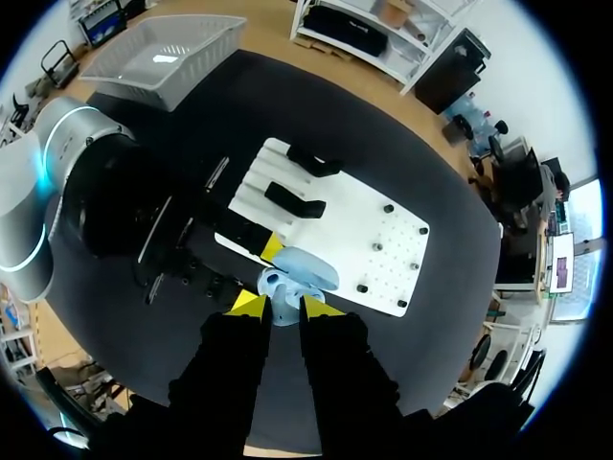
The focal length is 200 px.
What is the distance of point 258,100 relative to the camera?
0.278m

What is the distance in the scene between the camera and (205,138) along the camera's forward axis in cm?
25.3

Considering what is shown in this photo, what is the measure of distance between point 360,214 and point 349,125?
6.03 inches

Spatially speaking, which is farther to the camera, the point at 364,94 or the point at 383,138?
the point at 364,94

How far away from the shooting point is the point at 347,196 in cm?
27.0

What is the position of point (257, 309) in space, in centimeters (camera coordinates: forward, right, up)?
(9.5, -1.8, -4.3)

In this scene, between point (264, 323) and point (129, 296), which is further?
point (129, 296)

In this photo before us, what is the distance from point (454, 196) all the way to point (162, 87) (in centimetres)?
55.4

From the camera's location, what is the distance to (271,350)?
8.90 inches

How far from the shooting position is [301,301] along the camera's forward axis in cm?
10.7

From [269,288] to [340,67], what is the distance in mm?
1841

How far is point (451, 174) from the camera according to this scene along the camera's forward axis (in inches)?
13.20

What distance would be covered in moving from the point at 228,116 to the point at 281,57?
1.525 m

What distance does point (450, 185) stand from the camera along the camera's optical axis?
0.328 m

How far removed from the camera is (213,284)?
0.132m

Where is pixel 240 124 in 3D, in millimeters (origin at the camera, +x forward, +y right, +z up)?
(266, -77, 147)

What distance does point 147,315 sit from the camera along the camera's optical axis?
20.0 cm

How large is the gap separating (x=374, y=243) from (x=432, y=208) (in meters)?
0.155

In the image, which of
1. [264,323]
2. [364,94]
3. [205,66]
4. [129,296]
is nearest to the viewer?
[264,323]

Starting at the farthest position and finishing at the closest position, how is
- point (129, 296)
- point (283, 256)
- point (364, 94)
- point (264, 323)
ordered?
point (364, 94) → point (129, 296) → point (283, 256) → point (264, 323)

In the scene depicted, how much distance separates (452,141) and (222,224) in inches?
82.50

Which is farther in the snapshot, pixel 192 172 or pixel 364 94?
pixel 364 94

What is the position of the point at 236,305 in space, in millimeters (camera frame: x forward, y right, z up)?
(130, -40, -57)
